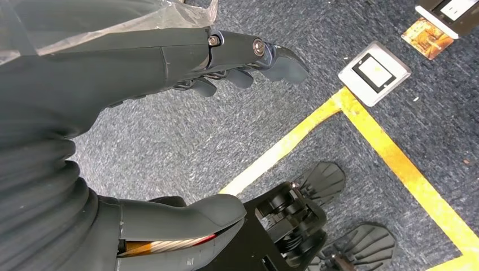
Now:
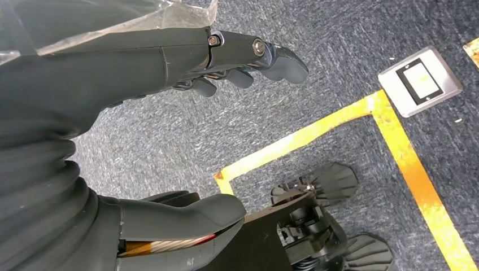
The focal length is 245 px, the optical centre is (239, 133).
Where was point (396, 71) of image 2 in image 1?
[352, 68]
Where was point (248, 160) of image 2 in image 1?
[241, 177]
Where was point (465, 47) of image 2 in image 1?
[403, 36]
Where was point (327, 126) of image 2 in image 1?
[305, 129]
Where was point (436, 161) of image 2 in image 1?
[408, 139]
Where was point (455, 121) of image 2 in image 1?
[413, 100]
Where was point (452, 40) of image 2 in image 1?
[391, 33]
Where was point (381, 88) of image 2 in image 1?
[344, 86]
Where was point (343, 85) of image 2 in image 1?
[310, 90]
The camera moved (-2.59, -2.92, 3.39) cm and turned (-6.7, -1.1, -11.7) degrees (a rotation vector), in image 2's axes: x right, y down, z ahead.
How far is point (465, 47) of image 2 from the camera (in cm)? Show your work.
Match in image 1: (403, 36)
Lens distortion: small
Without the rotation = (403, 36) rotated by (6.7, 1.1, 11.7) degrees = (438, 39)
Shift in x = 438 - 465 = -27 px
Pixels from centre = 438 - 239 = 199 px
Depth = (focal length * move right - pixels from centre * move ahead) / shift = (245 * (-2.59) - 199 * 3.39) / (-27) = (-634.55 - 674.61) / (-27) = -1309.16 / (-27) = 48.5 cm
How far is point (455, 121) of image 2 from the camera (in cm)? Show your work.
Match in image 1: (413, 100)
Lens distortion: small
Without the rotation = (413, 100) rotated by (6.7, 1.1, 11.7) degrees = (429, 108)
Shift in x = 429 - 455 = -26 px
Pixels from centre = 429 - 239 = 190 px
Depth = (focal length * move right - pixels from centre * move ahead) / shift = (245 * (-2.59) - 190 * 3.39) / (-26) = (-634.55 - 644.1) / (-26) = -1278.65 / (-26) = 49.2 cm
